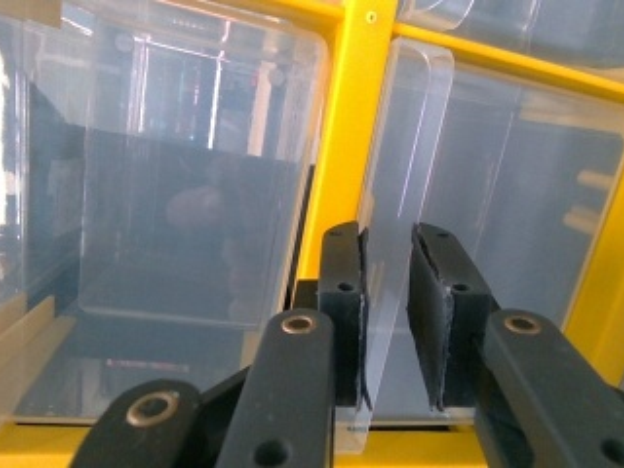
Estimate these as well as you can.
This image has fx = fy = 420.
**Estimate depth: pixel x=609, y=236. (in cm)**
roughly 12.5 centimetres

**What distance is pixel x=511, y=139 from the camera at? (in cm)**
roughly 9.9 centimetres

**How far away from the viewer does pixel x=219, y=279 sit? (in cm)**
roughly 17.4 centimetres

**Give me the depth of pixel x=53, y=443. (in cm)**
roughly 10.7 centimetres

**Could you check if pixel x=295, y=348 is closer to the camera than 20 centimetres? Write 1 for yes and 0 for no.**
1

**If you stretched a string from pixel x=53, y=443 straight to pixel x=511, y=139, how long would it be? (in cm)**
roughly 13.4 centimetres

